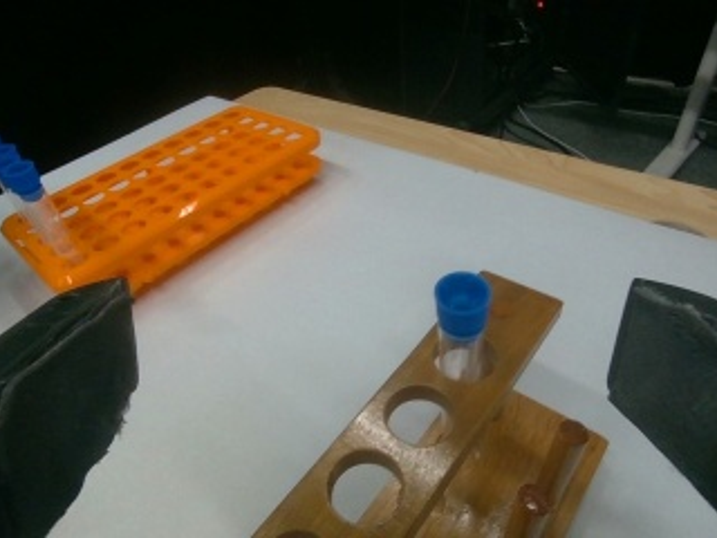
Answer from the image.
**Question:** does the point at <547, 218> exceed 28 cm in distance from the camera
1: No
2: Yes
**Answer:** 2: Yes

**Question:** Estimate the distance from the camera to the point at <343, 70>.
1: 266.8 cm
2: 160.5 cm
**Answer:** 2: 160.5 cm

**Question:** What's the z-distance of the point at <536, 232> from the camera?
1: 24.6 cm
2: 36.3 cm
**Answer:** 2: 36.3 cm

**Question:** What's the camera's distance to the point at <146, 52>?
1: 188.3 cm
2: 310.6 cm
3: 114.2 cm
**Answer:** 3: 114.2 cm

